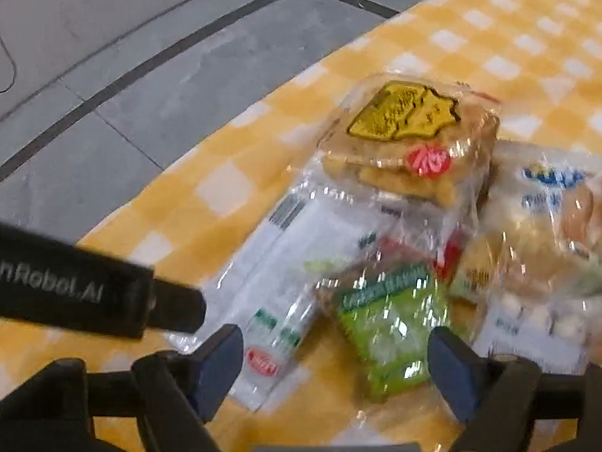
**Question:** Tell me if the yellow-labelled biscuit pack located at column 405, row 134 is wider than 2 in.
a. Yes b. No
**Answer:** a.

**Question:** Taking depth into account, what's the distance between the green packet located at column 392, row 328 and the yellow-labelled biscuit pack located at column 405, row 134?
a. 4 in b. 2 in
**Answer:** a.

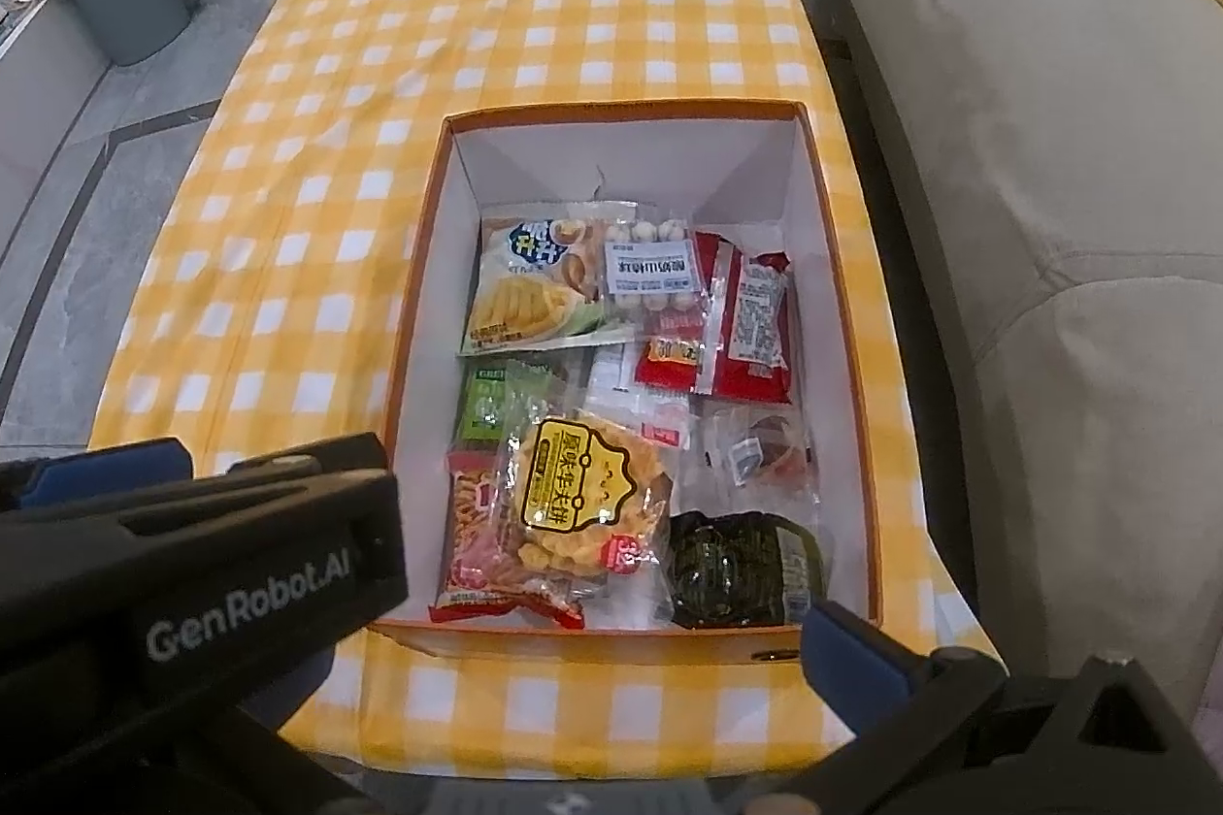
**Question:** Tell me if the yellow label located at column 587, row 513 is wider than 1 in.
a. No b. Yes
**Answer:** b.

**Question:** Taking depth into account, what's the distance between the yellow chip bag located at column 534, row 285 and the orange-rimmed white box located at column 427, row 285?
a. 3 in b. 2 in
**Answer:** a.

